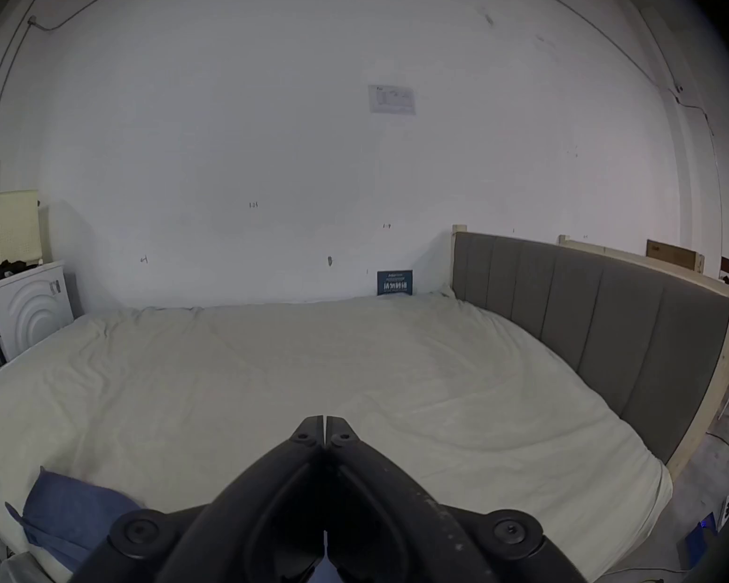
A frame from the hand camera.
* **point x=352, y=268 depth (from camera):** 49 inches
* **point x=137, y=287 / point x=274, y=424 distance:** 49 inches
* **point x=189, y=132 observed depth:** 37 inches
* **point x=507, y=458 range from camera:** 13 inches
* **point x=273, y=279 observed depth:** 47 inches
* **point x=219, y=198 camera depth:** 42 inches
